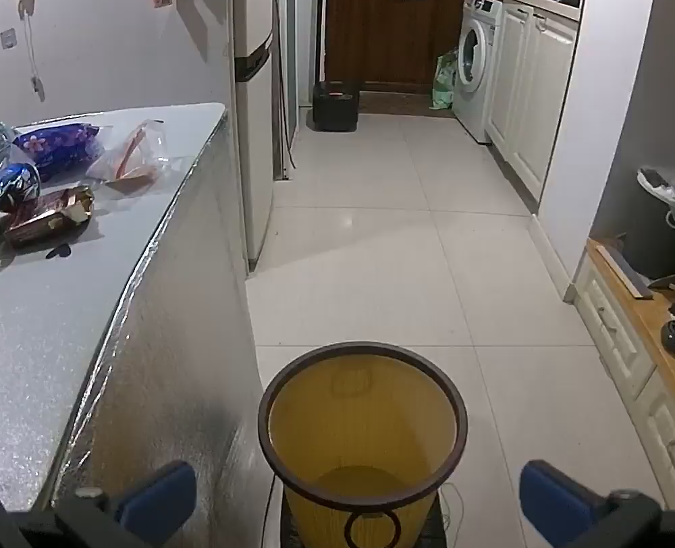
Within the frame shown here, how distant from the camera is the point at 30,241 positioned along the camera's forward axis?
1.419ft

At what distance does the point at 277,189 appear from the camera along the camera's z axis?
6.980 ft

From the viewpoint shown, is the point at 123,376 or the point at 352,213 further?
the point at 352,213

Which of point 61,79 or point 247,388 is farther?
point 61,79

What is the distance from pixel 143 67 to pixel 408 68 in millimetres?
2326

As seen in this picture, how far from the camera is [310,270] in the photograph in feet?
5.45

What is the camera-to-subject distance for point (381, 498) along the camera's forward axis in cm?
47.8

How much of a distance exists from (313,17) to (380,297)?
6.777 feet

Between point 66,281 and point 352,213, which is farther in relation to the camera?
point 352,213

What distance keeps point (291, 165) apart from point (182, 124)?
5.187 ft

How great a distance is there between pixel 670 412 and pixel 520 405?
401 millimetres

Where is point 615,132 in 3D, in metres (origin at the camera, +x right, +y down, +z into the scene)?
(0.779, -0.429, 1.243)

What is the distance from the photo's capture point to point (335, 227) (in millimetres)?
1883

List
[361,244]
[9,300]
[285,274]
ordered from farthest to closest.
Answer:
[361,244] > [285,274] > [9,300]

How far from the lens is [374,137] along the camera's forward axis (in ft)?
8.74

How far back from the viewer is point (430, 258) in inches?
68.39

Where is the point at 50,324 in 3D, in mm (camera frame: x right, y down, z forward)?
(-219, 32, 338)

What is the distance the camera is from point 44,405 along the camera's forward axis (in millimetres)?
275

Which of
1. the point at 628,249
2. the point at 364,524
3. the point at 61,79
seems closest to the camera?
the point at 364,524

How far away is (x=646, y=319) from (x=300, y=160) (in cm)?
171.9

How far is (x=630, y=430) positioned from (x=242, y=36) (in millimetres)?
1459

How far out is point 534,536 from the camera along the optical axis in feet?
3.00

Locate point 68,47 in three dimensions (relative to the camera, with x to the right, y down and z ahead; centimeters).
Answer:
(-73.6, -64.4, 114.0)
